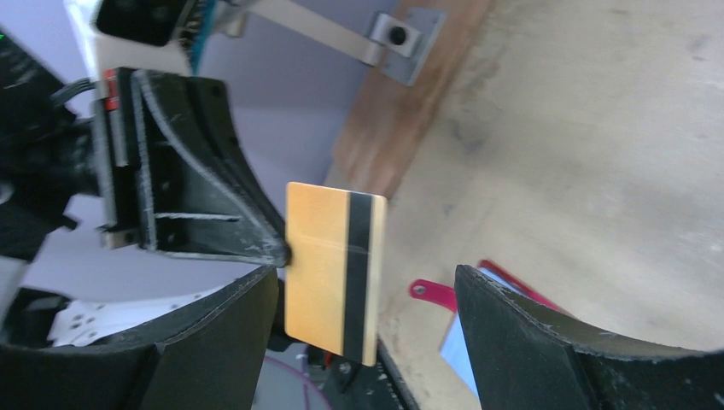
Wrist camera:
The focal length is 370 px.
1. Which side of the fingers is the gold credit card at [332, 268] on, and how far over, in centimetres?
1.6 centimetres left.
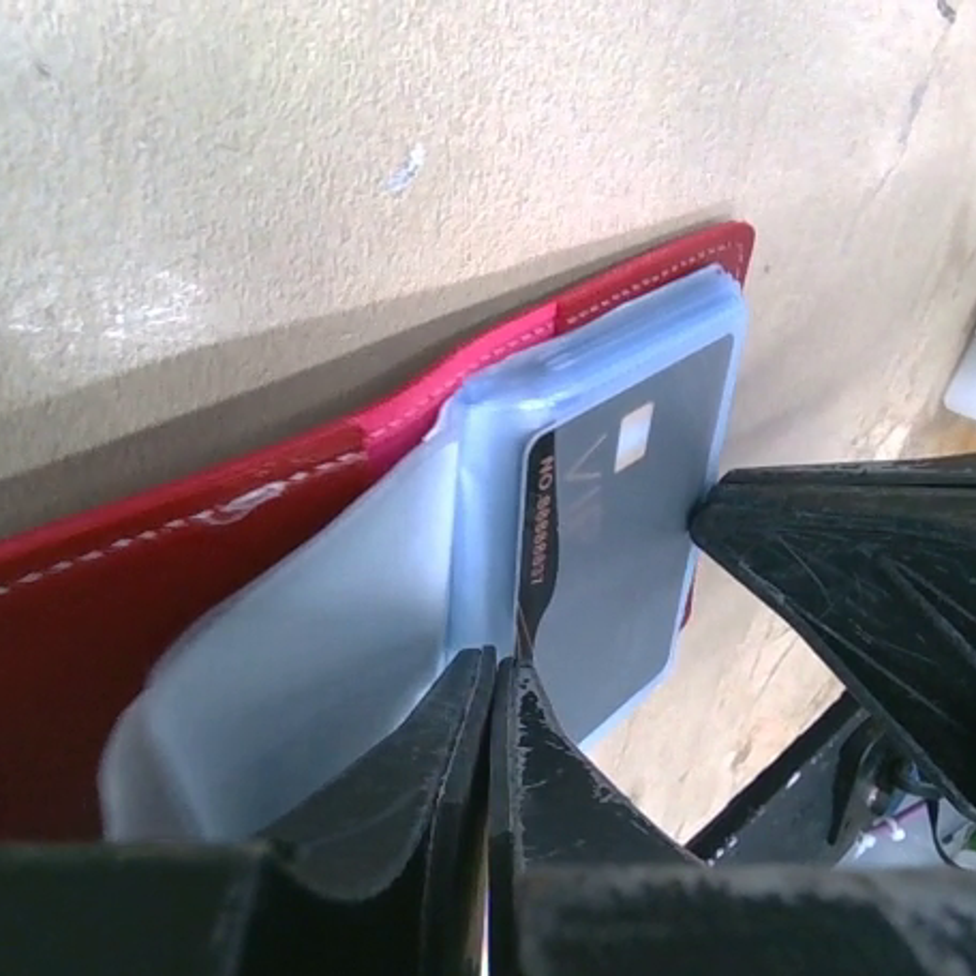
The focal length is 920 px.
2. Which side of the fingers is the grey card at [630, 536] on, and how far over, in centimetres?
2.4 centimetres right.
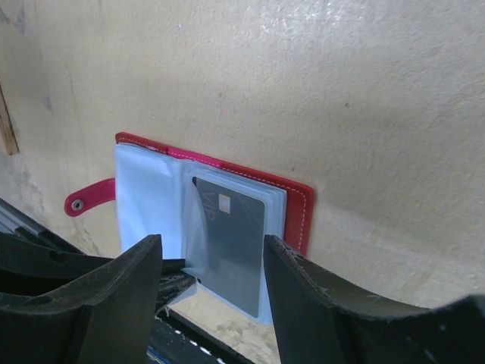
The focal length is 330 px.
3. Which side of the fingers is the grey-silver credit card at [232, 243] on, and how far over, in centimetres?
1.2 centimetres right.
